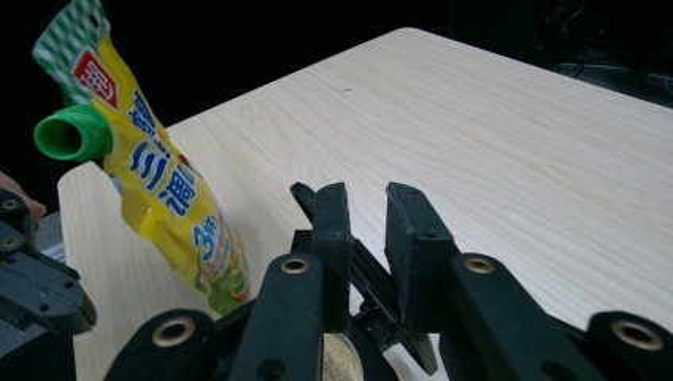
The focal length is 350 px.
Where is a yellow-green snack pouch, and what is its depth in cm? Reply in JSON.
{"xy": [170, 197], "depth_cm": 18.6}
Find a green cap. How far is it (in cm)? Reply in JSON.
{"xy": [69, 134], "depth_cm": 12.9}
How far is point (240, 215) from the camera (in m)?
0.343
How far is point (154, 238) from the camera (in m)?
0.168
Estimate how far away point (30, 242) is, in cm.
16.1
